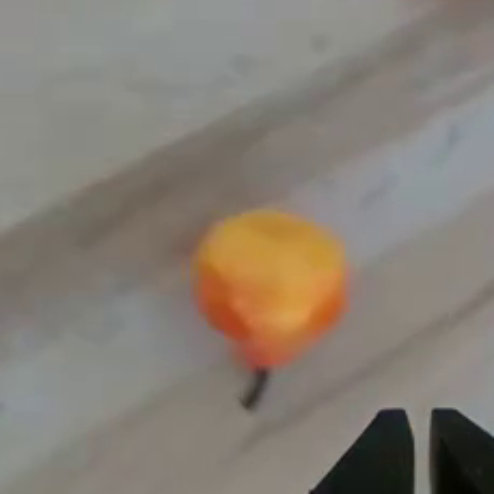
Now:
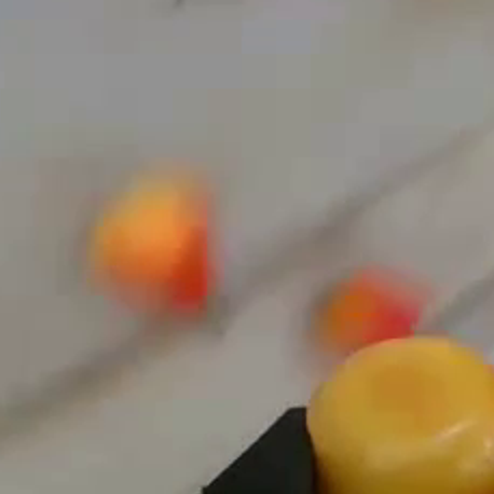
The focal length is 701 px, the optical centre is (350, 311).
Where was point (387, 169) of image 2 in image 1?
out of view
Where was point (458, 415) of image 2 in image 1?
moved
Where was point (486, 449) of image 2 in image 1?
moved
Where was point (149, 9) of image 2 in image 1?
out of view
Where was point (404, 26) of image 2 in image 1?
out of view
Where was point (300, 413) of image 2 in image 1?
on the gripper
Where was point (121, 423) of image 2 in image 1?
out of view
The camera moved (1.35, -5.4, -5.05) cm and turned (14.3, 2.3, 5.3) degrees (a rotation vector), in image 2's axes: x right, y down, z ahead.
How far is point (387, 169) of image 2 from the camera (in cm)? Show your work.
Same point in image 1: out of view, so can't triangulate
Depth by eye ≈ 23.0 cm
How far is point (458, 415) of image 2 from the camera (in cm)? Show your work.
Same point in image 1: it moved, so can't triangulate
Depth by eye ≈ 8.9 cm
